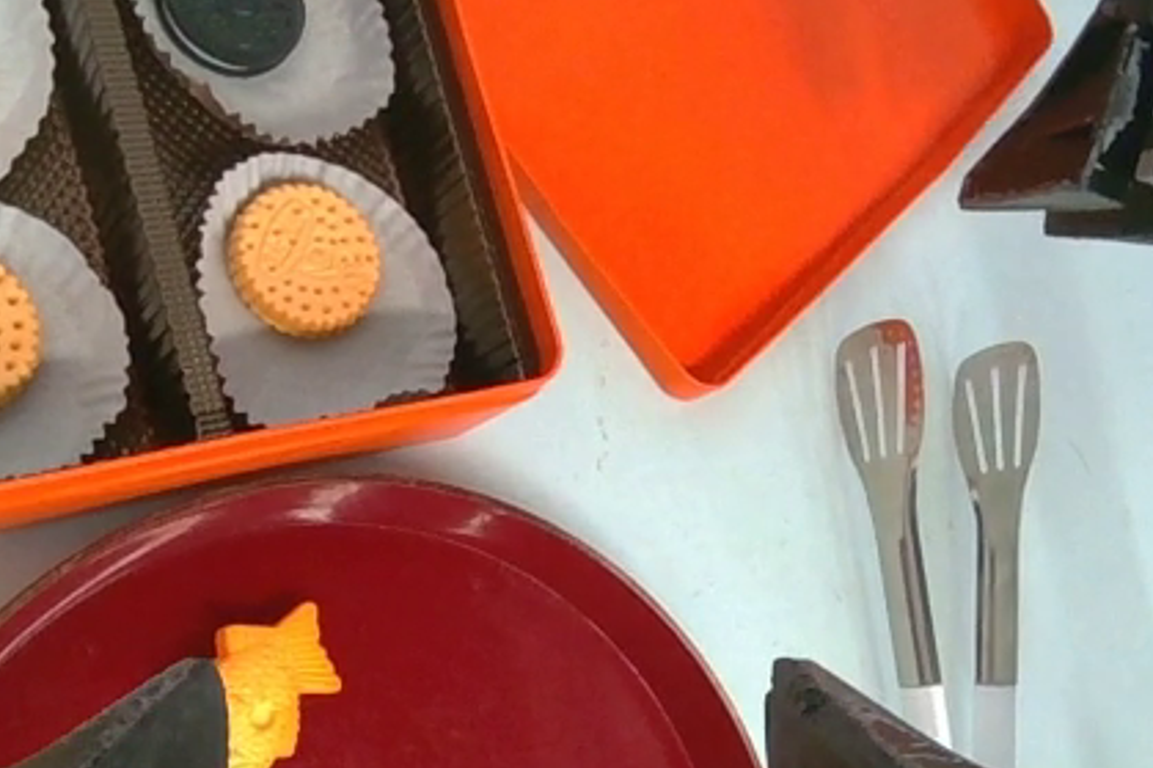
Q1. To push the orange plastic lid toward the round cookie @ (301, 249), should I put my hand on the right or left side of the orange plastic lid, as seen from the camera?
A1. right

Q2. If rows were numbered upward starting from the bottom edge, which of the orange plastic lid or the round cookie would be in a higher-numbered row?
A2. the orange plastic lid

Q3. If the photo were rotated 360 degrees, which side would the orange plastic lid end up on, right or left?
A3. right

